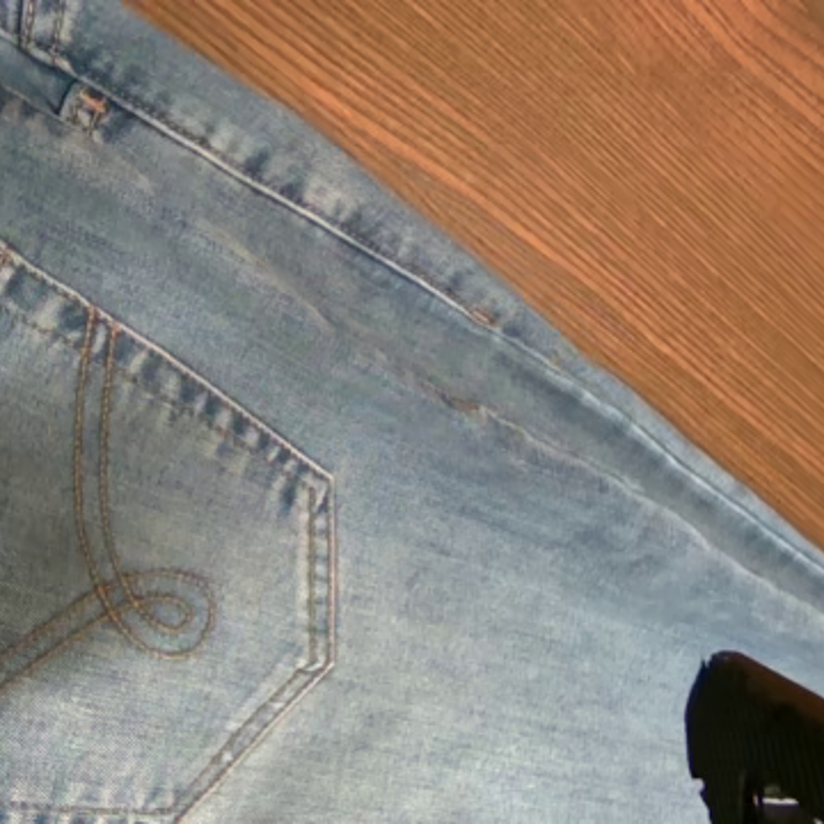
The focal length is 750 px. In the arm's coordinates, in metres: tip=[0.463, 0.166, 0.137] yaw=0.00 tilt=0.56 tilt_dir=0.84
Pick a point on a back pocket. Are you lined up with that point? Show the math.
Back pocket: at (67, 504)
Spot straight below the gripper: (163, 501)
Error right in the image: about -0.028 m
Error up in the image: about 0.001 m
Image right, in the arm's axes = (cos(yaw), sin(yaw)) = (cos(0.00), sin(0.00)) = (1.000, 0.000)
Image up, in the arm's axes = (-sin(yaw), cos(yaw)) = (0.000, 1.000)
Move = error right * image right + error up * image up = -0.028 * (1.000, 0.000) + 0.001 * (0.000, 1.000) = (-0.028, 0.001) m
Goal = tip + move = (0.463, 0.166) + (-0.028, 0.001) = (0.435, 0.167) m
Distance to move = sqrt((-0.028)^2 + 0.001^2) = 0.028 m
Lined up (within 0.02 m)? 0.028 >= 0.02, so no
